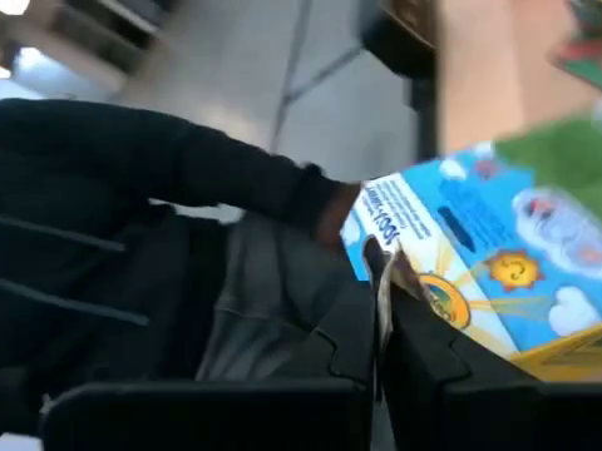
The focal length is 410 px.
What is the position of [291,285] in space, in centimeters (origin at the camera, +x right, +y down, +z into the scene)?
(-1.2, 8.5, 58.6)

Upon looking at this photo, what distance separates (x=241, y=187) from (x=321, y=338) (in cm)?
53.0

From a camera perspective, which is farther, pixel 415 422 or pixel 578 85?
pixel 578 85

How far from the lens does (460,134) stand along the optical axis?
215mm

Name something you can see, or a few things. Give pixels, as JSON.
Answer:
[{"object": "green box", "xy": [518, 271]}]

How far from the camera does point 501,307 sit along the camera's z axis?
10.7cm

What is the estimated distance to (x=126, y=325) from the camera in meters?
0.519

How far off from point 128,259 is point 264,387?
0.570 metres

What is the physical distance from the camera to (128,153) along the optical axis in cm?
58.7

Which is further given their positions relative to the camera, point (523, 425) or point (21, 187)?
point (21, 187)

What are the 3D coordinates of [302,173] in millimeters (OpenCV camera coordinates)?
(4, -74, 582)

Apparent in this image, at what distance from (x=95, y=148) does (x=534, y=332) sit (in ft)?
1.987

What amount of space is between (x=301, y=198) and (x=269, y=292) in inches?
5.55

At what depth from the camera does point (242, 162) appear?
59.2 cm

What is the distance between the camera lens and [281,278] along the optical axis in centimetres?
58.9

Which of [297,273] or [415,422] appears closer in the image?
[415,422]

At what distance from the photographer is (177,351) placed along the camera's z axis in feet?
1.733

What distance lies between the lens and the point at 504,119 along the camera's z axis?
0.639ft
